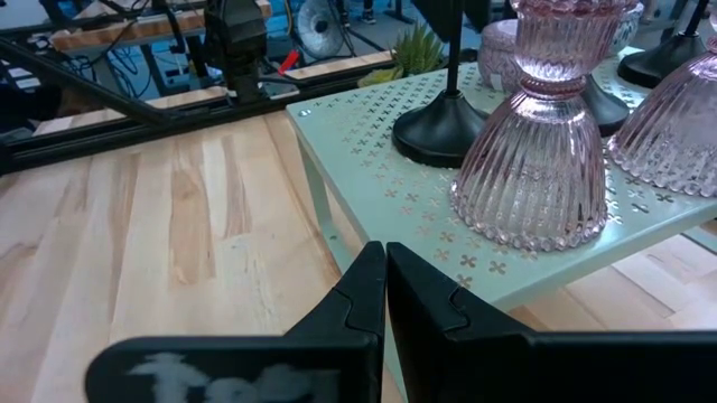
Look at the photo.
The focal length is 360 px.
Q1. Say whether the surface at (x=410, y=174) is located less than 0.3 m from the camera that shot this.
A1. yes

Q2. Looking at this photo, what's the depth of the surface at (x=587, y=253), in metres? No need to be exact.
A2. It's roughly 0.15 m from the lens.

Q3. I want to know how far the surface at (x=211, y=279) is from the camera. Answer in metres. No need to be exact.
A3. Somewhere near 0.33 m.

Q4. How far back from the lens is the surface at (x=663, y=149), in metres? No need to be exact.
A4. Around 0.17 m.

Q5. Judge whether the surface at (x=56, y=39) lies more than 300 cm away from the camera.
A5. no

